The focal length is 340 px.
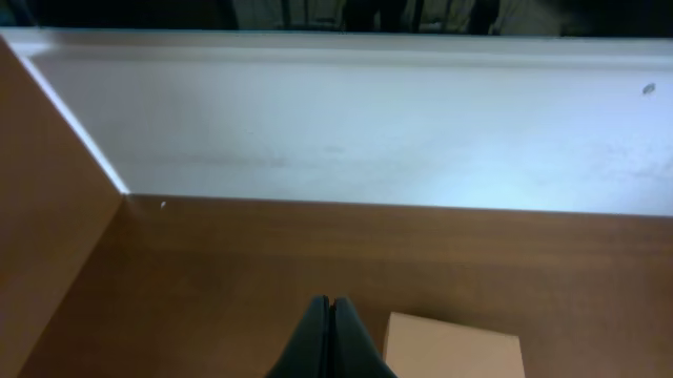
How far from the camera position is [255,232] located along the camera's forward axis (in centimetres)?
78.0

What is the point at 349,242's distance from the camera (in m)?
0.761

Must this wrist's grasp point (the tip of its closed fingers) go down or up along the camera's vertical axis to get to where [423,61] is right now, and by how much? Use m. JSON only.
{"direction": "up", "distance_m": 0.244}

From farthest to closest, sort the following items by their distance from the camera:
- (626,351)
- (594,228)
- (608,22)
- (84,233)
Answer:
(594,228) > (84,233) > (626,351) > (608,22)

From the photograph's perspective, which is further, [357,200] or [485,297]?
[357,200]

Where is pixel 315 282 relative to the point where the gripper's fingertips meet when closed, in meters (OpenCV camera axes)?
(-0.044, 0.156, 0.599)

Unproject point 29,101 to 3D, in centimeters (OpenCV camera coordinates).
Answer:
(-56.1, -16.2, 61.6)

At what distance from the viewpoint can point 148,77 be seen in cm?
60.9

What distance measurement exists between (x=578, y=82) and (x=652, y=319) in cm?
47.4

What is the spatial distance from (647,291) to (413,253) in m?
0.465

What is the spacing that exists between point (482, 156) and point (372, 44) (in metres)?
0.332

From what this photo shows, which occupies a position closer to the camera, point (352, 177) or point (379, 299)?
point (379, 299)

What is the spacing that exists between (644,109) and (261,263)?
77.7 centimetres

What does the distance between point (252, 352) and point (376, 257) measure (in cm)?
30.4

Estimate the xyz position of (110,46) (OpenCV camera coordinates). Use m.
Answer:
(-0.382, -0.241, 0.568)

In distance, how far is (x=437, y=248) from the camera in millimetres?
750

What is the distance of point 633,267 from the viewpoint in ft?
2.343

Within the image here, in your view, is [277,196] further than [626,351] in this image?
Yes

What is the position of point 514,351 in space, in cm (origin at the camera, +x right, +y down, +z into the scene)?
(26.5, 24.2, 50.6)

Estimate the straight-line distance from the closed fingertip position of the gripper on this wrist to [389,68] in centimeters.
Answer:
53.9

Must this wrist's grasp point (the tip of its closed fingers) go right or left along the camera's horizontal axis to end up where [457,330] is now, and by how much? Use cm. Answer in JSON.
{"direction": "right", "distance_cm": 18.8}

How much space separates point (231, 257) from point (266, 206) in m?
0.153

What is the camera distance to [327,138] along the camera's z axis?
69.1 centimetres

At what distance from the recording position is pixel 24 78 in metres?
0.607

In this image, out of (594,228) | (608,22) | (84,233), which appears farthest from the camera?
(594,228)

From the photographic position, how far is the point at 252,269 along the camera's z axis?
2.348 feet

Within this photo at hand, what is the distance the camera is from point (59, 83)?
0.630 metres
